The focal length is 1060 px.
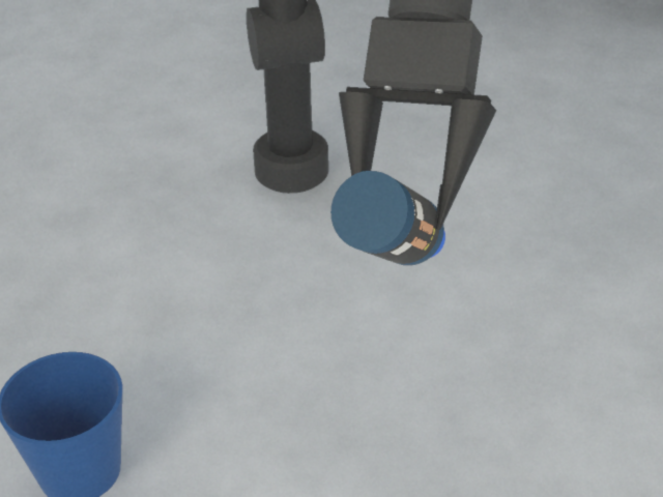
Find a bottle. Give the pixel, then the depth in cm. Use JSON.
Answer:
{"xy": [385, 218], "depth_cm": 61.5}

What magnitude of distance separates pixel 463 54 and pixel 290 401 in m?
0.318

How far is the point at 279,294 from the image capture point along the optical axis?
0.931m

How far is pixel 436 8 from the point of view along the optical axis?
661 millimetres

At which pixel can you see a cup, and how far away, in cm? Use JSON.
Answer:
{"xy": [64, 412], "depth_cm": 78.9}

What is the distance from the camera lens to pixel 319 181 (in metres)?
1.046

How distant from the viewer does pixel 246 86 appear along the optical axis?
119.8cm

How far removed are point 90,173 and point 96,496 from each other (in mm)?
406

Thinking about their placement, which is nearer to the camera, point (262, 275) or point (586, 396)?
point (586, 396)

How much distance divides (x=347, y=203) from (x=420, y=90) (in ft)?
0.334

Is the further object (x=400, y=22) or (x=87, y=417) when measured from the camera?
(x=87, y=417)

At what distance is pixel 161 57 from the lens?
125.0 centimetres

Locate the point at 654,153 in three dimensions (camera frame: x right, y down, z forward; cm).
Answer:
(33.0, -9.7, 108.6)

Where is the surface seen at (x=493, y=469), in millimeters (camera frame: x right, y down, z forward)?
(119, 163, 781)

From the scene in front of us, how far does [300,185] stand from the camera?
3.394 ft

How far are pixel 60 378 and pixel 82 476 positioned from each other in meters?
0.077

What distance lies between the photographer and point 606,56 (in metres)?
1.238

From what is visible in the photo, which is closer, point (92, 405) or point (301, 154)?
point (92, 405)

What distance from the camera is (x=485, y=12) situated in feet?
4.344
